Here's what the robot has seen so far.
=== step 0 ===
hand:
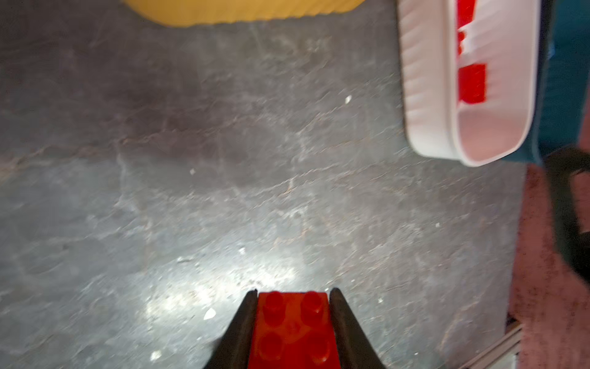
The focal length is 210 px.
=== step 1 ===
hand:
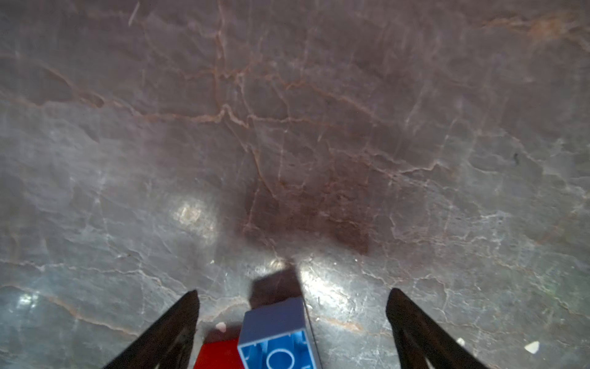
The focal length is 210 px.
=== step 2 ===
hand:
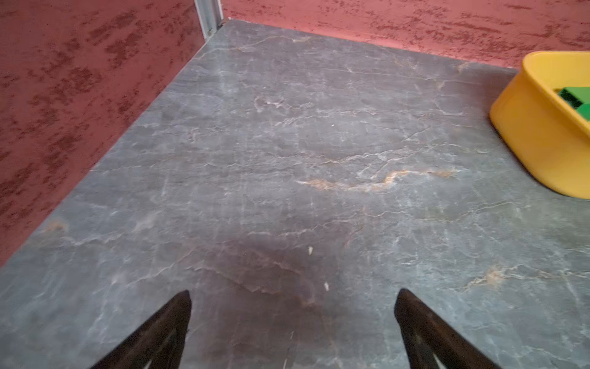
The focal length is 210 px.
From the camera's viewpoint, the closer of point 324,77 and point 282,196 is point 282,196.
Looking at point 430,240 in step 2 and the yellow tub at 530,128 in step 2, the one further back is the yellow tub at 530,128 in step 2.
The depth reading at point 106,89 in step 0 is 14 cm.
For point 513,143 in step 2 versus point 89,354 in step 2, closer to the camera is point 89,354 in step 2.
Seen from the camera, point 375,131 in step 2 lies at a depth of 26 cm.
